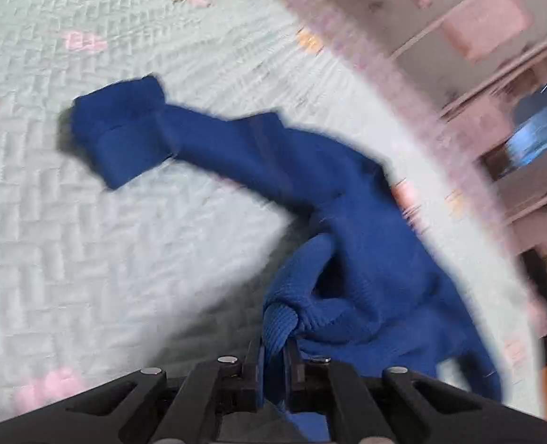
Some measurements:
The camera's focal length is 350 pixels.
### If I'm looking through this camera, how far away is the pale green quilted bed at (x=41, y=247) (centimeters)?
~19.3 cm

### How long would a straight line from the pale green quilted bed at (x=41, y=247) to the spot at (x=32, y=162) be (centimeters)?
~7.0 cm

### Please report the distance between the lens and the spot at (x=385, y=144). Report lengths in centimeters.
~72.0 cm

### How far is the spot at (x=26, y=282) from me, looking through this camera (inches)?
~6.9 in

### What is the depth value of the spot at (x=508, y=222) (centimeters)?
~248.3 cm

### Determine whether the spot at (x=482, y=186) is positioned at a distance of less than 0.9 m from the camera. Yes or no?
No

